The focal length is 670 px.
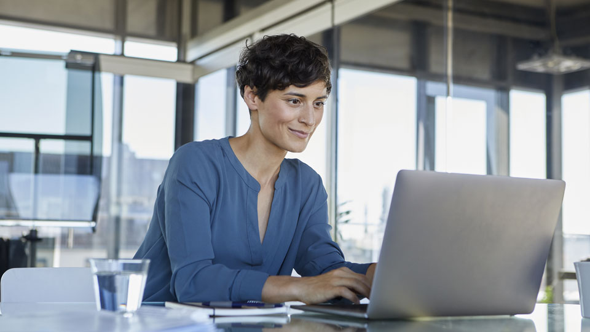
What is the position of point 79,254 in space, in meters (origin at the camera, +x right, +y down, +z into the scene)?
(-1.45, 0.59, 4.52)

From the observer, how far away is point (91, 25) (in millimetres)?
4789

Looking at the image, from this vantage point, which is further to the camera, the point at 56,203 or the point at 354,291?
the point at 56,203

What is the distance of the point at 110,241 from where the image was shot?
4.69 meters

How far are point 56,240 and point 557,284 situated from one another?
3109 millimetres

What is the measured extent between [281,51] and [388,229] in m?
0.71

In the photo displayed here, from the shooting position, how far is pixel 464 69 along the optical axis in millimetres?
3287

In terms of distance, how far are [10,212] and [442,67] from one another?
2.79m

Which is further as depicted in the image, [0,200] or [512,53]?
[0,200]

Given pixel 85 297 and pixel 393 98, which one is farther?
pixel 393 98

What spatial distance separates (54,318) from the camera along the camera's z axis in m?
0.74

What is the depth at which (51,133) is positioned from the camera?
14.4 ft

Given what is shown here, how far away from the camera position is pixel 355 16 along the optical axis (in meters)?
3.87

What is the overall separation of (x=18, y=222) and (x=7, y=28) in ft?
4.23

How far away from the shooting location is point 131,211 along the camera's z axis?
4.81 m

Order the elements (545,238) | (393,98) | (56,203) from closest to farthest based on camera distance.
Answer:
(545,238) → (393,98) → (56,203)

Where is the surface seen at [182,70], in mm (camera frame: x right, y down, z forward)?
(-841, -717, 5039)

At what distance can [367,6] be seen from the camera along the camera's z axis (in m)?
3.79

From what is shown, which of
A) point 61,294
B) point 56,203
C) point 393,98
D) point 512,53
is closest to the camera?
point 61,294

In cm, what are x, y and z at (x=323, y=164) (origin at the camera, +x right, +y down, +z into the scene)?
(17, -1, 404)

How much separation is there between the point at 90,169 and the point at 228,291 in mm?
3634

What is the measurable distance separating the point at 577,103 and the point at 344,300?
6.63ft

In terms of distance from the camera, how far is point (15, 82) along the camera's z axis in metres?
4.34
